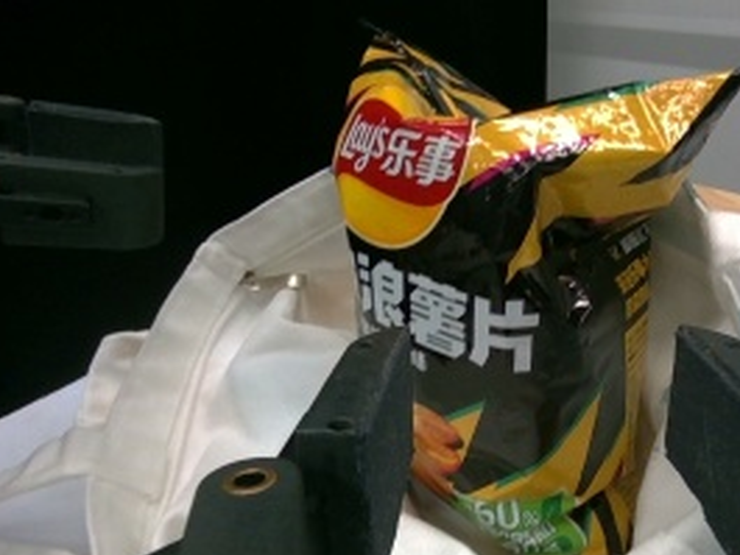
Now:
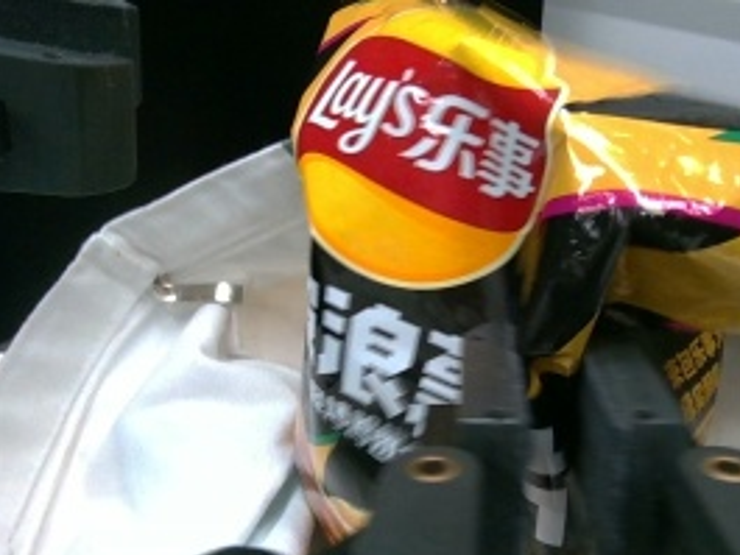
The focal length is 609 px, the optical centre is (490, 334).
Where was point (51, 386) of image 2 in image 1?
[181, 350]
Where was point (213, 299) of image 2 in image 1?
[287, 285]
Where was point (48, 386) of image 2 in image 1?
[179, 350]
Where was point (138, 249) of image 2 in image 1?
[232, 252]
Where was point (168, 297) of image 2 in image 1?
[254, 287]
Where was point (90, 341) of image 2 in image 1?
[205, 319]
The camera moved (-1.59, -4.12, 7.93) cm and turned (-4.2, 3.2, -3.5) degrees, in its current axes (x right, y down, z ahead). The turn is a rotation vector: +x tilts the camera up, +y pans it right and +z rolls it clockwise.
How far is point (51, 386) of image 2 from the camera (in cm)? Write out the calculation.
Match in image 1: (181, 350)
Lens distortion: small
Corrected for the turn = (181, 350) rotated by (4.2, -3.2, 3.5) degrees = (137, 285)
Disparity in y = 285 − 386 = -101 px
Pixels from centre = 285 − 334 = -49 px
Depth = (focal length × move down − pixels from centre × move ahead) ÷ disparity = (609 × (-4.12) − (-49) × 7.93) ÷ (-101) = (-2509.08 − (-388.57)) ÷ (-101) = -2120.51 ÷ (-101) = 21.0 cm
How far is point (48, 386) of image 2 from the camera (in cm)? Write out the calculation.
Match in image 1: (179, 350)
Lens distortion: small
Corrected for the turn = (179, 350) rotated by (4.2, -3.2, 3.5) degrees = (135, 284)
Disparity in y = 284 − 386 = -102 px
Pixels from centre = 284 − 334 = -50 px
Depth = (focal length × move down − pixels from centre × move ahead) ÷ disparity = (609 × (-4.12) − (-50) × 7.93) ÷ (-102) = (-2509.08 − (-396.5)) ÷ (-102) = -2112.58 ÷ (-102) = 20.7 cm
